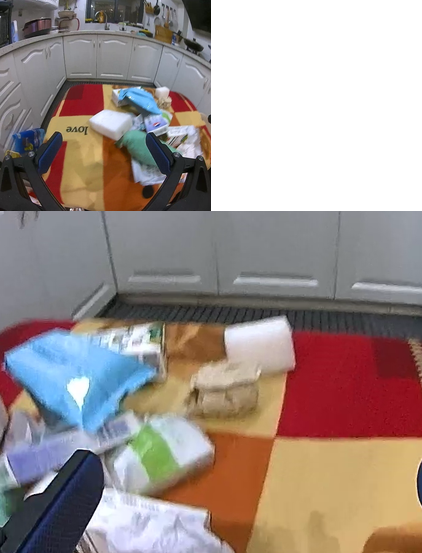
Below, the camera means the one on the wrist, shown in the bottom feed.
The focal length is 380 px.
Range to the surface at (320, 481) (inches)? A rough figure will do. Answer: 10 inches
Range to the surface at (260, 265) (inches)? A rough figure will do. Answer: 55 inches
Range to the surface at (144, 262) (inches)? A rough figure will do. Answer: 59 inches
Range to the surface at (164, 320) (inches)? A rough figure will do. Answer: 58 inches
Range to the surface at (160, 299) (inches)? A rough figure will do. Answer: 62 inches
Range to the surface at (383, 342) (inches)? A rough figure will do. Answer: 15 inches
